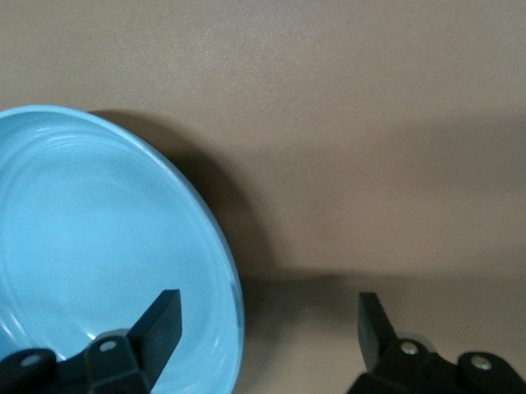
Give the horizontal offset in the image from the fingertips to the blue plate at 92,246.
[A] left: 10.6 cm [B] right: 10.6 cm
A
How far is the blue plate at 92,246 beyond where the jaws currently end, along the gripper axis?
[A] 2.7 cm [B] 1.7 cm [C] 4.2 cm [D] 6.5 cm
C
